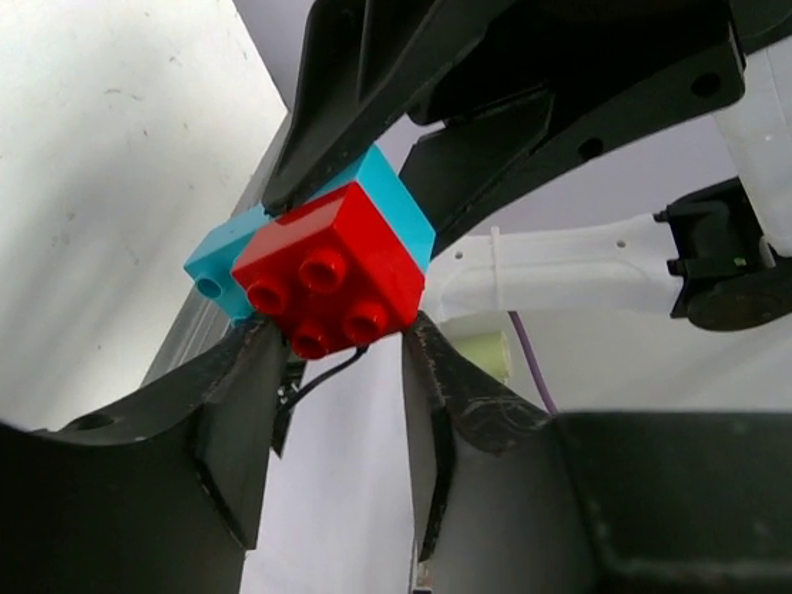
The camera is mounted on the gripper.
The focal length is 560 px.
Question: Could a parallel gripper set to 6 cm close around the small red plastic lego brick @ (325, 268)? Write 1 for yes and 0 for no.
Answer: 1

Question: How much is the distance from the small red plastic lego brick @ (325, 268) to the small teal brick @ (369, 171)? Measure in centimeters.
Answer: 3.0 cm

